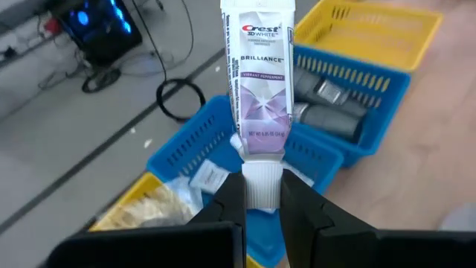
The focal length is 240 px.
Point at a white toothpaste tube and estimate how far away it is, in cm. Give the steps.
Location: (258, 19)
Opposite edges: (231, 104), (292, 104)
Size in pixels = 292 - 231 = 61 px
True size ≈ 2.5 cm
Distance = focal length · true size / size in pixels = 240 · 2.5 / 61 = 9.8 cm
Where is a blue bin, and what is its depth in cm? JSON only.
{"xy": [201, 141], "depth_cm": 27.0}
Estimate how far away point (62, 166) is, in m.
1.472
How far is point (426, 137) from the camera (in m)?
0.256
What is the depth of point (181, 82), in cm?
133.5
